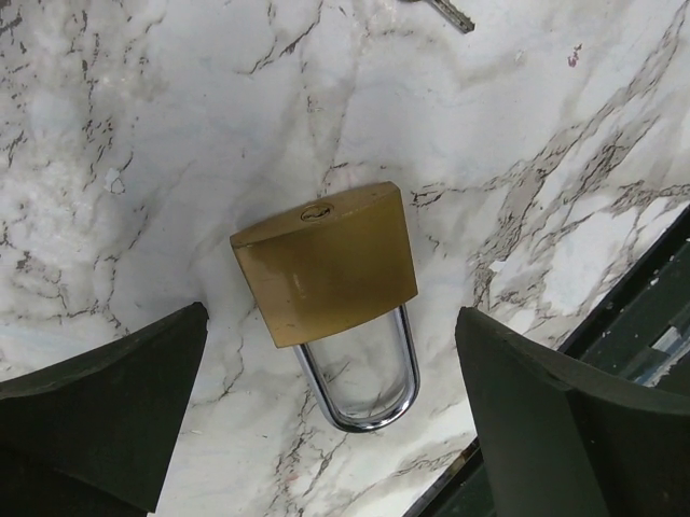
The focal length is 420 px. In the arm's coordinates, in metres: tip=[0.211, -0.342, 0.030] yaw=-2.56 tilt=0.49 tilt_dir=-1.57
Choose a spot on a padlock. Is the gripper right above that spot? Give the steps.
Padlock: at (327, 266)
Spot straight below the gripper: (329, 316)
Offset right in the picture ≈ -0.001 m
Offset up in the picture ≈ 0.022 m
Picture right, in the arm's axes = (cos(yaw), sin(yaw)) = (cos(-2.56), sin(-2.56)) = (-0.836, -0.549)
Picture up, in the arm's axes = (-sin(yaw), cos(yaw)) = (0.549, -0.836)
Move = offset right × picture right + offset up × picture up = -0.001 × (-0.836, -0.549) + 0.022 × (0.549, -0.836) = (0.013, -0.018) m
Goal = tip + move = (0.211, -0.342) + (0.013, -0.018) = (0.224, -0.360) m
Length of the move = √(0.013² + (-0.018)²) = 0.022 m
Lined up (within 0.02 m)? 0.022 ≥ 0.02, so no
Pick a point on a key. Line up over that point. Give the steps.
Key: at (460, 21)
Spot straight below the gripper: (329, 316)
Offset right in the picture ≈ 0.047 m
Offset up in the picture ≈ 0.093 m
Picture right, in the arm's axes = (cos(yaw), sin(yaw)) = (cos(-2.56), sin(-2.56)) = (-0.836, -0.549)
Picture up, in the arm's axes = (-sin(yaw), cos(yaw)) = (0.549, -0.836)
Move = offset right × picture right + offset up × picture up = 0.047 × (-0.836, -0.549) + 0.093 × (0.549, -0.836) = (0.012, -0.104) m
Goal = tip + move = (0.211, -0.342) + (0.012, -0.104) = (0.223, -0.446) m
Length of the move = √(0.012² + (-0.104)²) = 0.105 m
Lined up before the move (within 0.02 m)? 0.105 ≥ 0.02, so no
